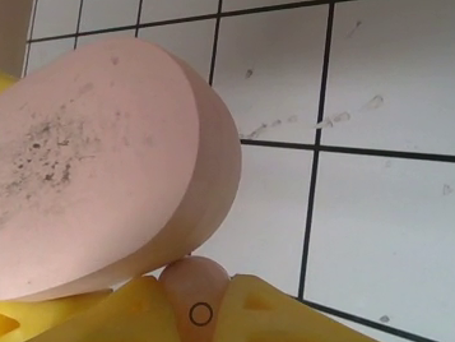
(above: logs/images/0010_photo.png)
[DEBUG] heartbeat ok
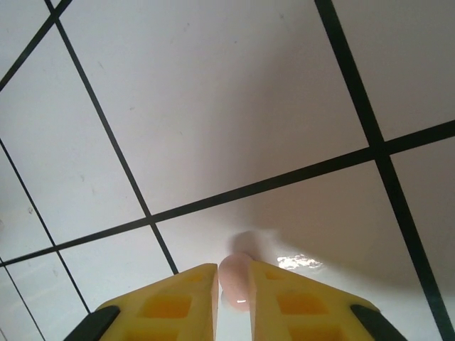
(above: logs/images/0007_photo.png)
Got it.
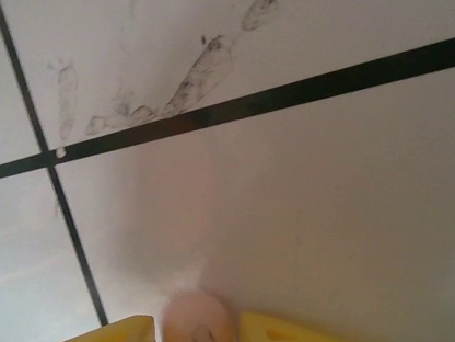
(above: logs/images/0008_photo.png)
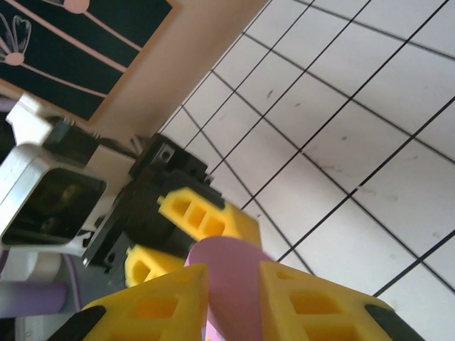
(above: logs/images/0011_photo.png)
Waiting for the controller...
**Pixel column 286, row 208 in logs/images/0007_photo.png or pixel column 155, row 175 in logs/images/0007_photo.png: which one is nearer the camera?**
Pixel column 286, row 208 in logs/images/0007_photo.png is nearer the lens.

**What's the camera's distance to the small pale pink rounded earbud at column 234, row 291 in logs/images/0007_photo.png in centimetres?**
The camera is 11.1 centimetres from the small pale pink rounded earbud at column 234, row 291 in logs/images/0007_photo.png.

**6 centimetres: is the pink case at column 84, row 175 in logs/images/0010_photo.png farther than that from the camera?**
Yes

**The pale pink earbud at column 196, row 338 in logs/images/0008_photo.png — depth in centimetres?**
It's roughly 9.3 centimetres from the lens.

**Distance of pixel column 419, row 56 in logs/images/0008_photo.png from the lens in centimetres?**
Looks like 6.5 centimetres.

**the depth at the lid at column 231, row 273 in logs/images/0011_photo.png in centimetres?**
About 9.9 centimetres.

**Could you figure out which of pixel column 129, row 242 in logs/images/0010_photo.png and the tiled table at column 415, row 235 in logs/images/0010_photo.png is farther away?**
The tiled table at column 415, row 235 in logs/images/0010_photo.png, I'd say.

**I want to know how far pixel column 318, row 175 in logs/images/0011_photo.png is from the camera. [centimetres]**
It's roughly 38.6 centimetres from the lens.

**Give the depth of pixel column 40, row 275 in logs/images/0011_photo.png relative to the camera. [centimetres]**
Estimated at 63.4 centimetres.

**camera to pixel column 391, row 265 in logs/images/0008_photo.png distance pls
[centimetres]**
Roughly 7.6 centimetres.

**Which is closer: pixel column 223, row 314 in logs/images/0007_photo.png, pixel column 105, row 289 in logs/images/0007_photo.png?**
Pixel column 223, row 314 in logs/images/0007_photo.png is closer to the camera.

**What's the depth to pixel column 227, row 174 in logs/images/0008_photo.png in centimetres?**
About 8.6 centimetres from the camera.

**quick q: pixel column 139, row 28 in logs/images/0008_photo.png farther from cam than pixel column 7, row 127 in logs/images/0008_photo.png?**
No

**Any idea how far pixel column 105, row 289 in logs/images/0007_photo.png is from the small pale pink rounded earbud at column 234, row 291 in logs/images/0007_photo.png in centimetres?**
The distance is about 10.3 centimetres.

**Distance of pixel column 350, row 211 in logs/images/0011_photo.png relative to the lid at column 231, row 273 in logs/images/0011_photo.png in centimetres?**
Estimated: 28.8 centimetres.

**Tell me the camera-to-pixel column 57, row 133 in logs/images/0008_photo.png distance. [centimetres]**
Pixel column 57, row 133 in logs/images/0008_photo.png sits about 10.5 centimetres away.

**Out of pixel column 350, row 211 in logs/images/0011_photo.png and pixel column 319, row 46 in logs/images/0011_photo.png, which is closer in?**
Pixel column 350, row 211 in logs/images/0011_photo.png, it seems.

